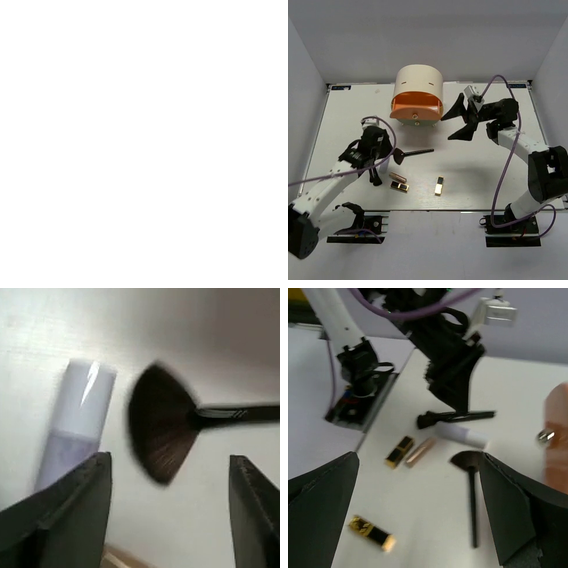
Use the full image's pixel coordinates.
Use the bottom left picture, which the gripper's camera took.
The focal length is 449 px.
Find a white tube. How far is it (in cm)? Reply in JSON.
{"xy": [76, 422], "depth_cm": 26.3}
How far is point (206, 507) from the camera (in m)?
0.313
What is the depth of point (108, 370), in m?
0.273
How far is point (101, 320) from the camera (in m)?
0.297
